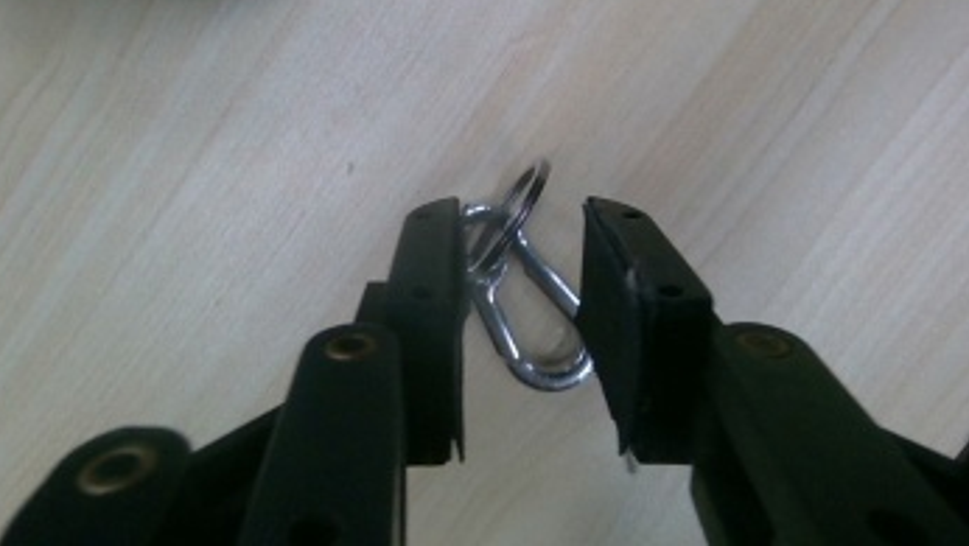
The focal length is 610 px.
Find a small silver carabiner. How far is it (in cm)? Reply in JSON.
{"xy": [558, 371], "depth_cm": 14.5}
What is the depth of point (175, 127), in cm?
13.9
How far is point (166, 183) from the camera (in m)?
0.140
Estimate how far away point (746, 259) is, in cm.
14.4
